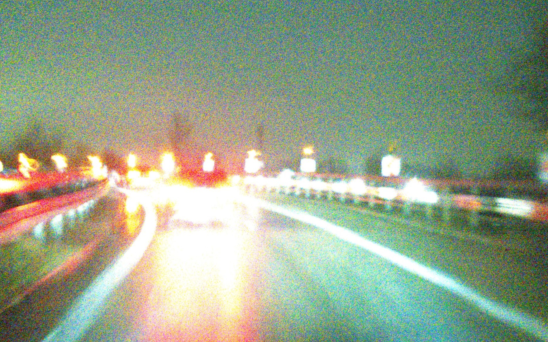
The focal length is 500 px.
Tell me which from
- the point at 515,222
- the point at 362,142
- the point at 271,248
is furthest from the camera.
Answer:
the point at 362,142

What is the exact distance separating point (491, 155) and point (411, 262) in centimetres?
385

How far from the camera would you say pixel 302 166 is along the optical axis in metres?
25.2

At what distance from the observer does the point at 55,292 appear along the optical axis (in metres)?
6.02

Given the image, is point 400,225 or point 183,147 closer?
point 400,225

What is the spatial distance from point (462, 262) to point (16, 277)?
6318mm

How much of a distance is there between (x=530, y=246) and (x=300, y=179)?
52.9 ft

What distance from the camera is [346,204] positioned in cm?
1882

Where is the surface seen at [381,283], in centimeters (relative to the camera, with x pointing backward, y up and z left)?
(-645, -138, -138)

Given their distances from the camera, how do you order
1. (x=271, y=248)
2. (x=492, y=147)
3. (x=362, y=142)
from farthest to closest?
(x=362, y=142)
(x=492, y=147)
(x=271, y=248)

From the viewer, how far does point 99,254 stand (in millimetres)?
8216

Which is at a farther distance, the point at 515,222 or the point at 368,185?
the point at 368,185

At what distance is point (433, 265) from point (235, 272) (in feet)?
9.83

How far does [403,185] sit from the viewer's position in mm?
17330

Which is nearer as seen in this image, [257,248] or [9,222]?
[9,222]

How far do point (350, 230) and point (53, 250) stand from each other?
638 centimetres

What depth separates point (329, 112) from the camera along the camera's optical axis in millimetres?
25015

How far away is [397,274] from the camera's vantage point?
707 centimetres

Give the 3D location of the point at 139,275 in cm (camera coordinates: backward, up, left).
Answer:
(-669, -133, 179)

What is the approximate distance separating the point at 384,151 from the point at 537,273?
10542 millimetres

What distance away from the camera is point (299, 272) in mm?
7104

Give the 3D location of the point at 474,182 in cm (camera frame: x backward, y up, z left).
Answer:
(-1259, -26, -500)

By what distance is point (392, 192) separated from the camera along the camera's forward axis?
54.3ft
